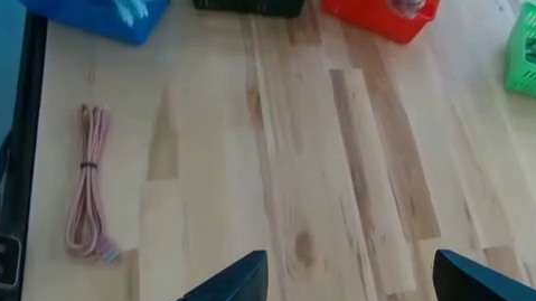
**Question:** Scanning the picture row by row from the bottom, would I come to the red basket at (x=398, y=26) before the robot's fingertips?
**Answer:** no

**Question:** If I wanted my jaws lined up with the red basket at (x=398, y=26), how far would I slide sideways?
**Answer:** right by 3 inches

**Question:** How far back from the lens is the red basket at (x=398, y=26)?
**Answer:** about 18 inches

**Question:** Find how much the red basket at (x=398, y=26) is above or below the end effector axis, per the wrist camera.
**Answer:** up by 4 inches

